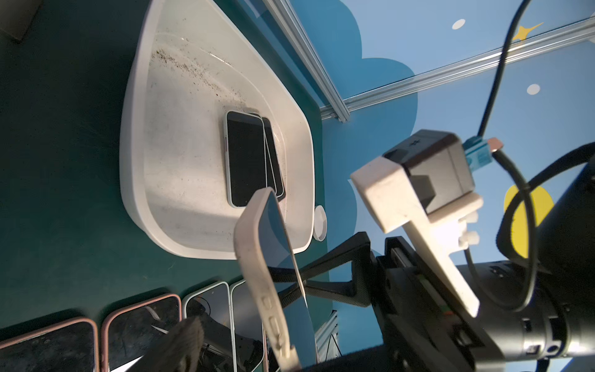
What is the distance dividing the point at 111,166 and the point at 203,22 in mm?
189

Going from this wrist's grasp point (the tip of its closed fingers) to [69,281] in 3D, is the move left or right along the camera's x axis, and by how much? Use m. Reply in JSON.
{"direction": "left", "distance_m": 0.190}

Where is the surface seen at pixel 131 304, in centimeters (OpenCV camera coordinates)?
(-16.8, 9.9, 21.5)

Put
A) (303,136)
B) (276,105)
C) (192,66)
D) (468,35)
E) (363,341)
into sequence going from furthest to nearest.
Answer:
(363,341)
(468,35)
(303,136)
(276,105)
(192,66)

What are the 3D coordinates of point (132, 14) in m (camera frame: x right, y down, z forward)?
(-0.180, -0.196, 0.233)

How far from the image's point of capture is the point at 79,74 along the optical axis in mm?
192

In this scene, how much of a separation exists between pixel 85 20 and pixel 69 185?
0.150 m

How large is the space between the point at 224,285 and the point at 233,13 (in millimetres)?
445

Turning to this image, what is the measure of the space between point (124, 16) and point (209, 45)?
9.2 centimetres

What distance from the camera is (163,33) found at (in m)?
0.248

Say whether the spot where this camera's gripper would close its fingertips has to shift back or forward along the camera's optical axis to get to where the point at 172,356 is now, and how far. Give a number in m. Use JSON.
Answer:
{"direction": "back", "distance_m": 0.027}

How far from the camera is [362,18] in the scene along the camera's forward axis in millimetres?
478

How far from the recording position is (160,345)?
71 millimetres

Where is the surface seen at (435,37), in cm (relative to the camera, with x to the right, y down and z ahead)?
(37.2, -40.0, 54.3)

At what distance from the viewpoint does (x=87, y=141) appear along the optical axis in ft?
0.630

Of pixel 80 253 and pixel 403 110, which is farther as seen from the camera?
pixel 403 110

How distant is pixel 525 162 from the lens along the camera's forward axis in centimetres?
56.2

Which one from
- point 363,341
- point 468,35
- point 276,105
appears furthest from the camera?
point 363,341

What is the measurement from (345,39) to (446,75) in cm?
35.1

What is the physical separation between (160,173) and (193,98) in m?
0.116

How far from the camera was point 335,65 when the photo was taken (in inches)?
24.39

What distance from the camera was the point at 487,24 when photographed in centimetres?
50.7

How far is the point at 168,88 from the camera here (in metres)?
0.262

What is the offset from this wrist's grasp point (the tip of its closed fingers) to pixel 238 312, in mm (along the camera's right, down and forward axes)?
(-88, 117, 241)

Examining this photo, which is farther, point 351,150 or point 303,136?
point 351,150

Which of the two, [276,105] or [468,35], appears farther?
[468,35]

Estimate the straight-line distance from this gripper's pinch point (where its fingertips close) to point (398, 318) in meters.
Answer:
0.046
